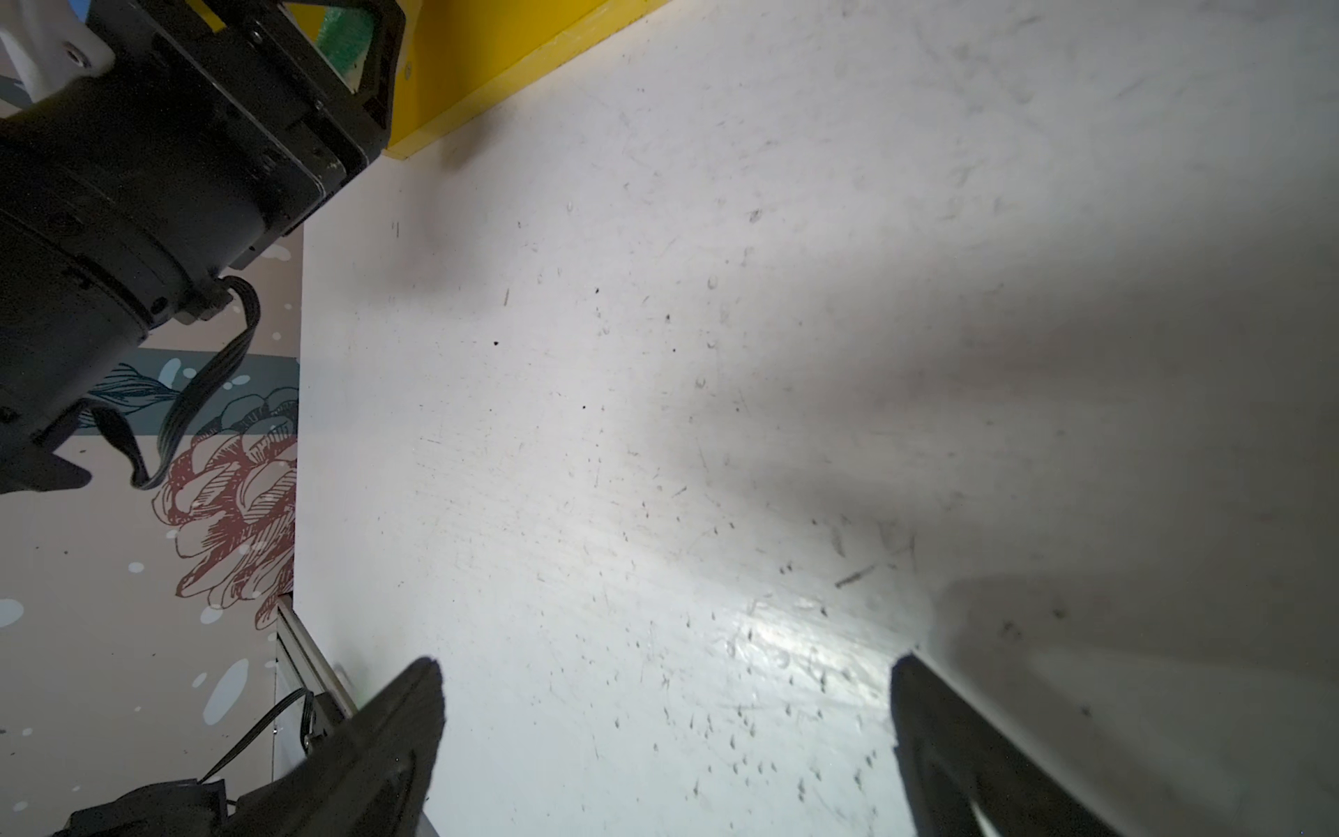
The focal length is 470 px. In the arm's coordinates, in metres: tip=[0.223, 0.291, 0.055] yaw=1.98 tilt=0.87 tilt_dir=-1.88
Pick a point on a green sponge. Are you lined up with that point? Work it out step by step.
Green sponge: at (341, 31)
Where the gripper would land if it went straight down: (782, 620)
Gap right in the picture ≈ -0.155 m
Gap up in the picture ≈ 0.201 m
Picture right, in the arm's axes = (cos(yaw), sin(yaw)) = (cos(1.98), sin(1.98)) = (-0.398, 0.917)
Picture up, in the arm's axes = (-sin(yaw), cos(yaw)) = (-0.917, -0.398)
Move = gap right · picture right + gap up · picture up = -0.155 · (-0.398, 0.917) + 0.201 · (-0.917, -0.398) = (-0.123, -0.222) m
New position = tip + move = (0.223, 0.291) + (-0.123, -0.222) = (0.100, 0.069) m
Distance to move = √((-0.123)² + (-0.222)²) = 0.254 m
Lined up (within 0.02 m)? 0.254 ≥ 0.02, so no
